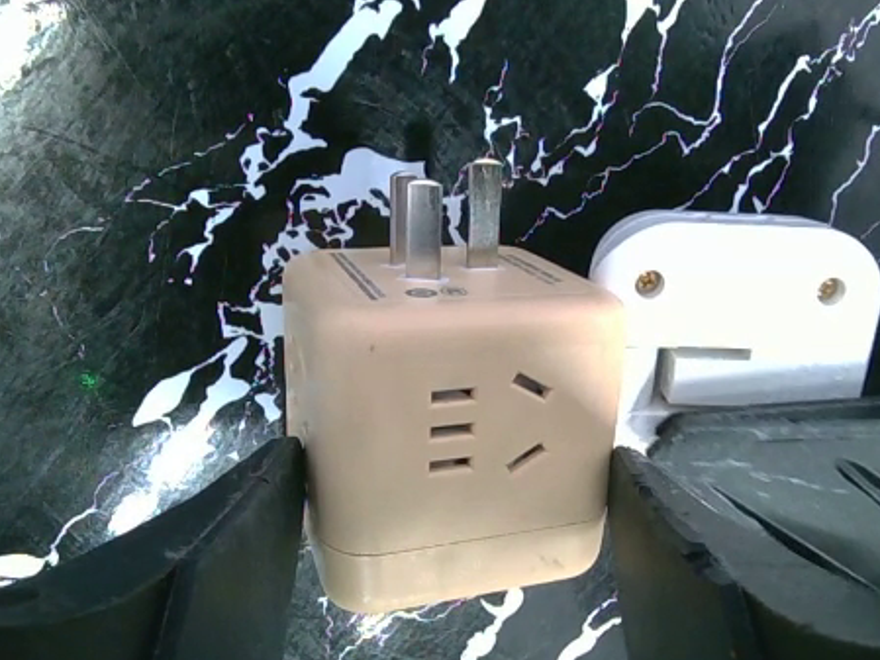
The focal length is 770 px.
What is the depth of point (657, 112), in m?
0.185
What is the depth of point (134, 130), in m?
0.148
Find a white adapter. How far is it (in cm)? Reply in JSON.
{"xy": [751, 306], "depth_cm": 15.3}
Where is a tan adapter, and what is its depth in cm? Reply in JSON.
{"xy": [455, 373], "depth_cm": 12.5}
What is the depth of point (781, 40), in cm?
19.0
